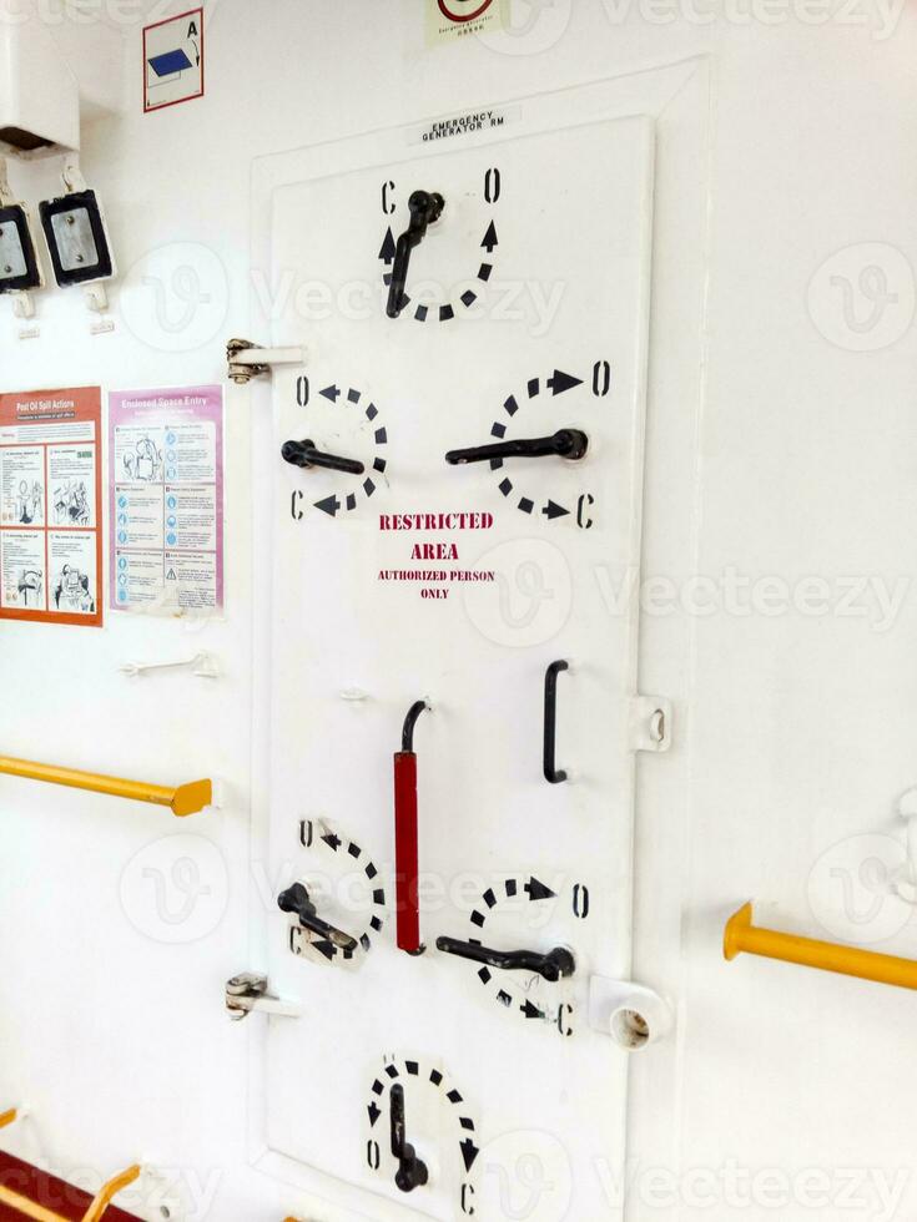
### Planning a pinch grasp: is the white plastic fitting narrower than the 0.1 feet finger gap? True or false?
false

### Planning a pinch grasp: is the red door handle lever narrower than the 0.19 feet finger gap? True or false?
true

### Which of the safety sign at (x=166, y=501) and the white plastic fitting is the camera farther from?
safety sign

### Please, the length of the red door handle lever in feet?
1.3

